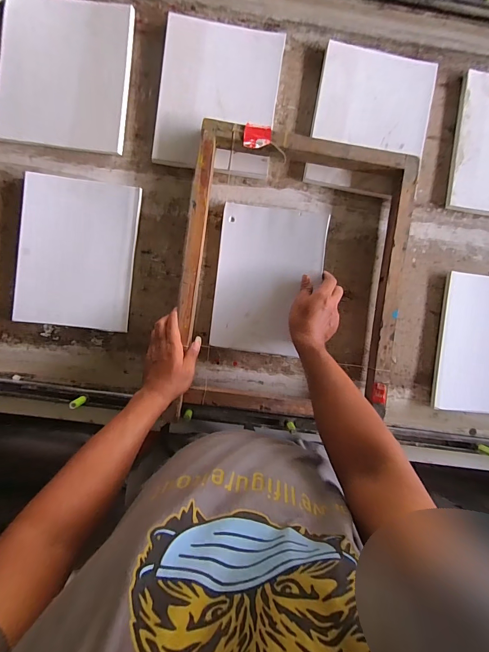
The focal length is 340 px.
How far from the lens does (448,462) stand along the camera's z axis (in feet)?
2.074

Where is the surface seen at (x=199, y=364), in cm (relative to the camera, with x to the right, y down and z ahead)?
(-8.5, 7.5, 65.4)

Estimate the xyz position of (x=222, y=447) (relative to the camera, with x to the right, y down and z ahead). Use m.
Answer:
(-0.030, 0.164, 0.454)

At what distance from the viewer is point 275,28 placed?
2.142ft

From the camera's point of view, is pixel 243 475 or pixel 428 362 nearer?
pixel 243 475

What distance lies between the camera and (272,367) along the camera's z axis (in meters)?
0.660

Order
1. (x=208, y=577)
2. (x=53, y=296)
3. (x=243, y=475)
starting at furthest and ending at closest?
(x=53, y=296) → (x=243, y=475) → (x=208, y=577)

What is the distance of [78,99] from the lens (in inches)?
24.34

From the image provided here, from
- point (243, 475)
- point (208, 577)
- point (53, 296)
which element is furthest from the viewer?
point (53, 296)

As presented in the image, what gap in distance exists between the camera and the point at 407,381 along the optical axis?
658 mm

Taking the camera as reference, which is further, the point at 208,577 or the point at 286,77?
the point at 286,77

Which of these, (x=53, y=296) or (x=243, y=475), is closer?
(x=243, y=475)

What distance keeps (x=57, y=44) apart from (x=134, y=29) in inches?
5.44

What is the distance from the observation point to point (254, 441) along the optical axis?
1.534 feet

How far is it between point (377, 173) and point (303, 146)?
0.485 feet

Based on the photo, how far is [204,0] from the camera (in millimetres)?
646

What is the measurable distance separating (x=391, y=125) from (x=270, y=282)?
0.383 m

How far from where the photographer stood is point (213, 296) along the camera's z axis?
2.119 ft

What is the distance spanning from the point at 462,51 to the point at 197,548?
0.937m

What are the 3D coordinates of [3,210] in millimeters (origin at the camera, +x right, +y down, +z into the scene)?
(-438, -210, 629)

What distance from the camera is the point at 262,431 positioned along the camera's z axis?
61.1 cm

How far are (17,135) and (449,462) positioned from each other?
986 millimetres

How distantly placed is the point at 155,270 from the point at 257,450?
0.388m
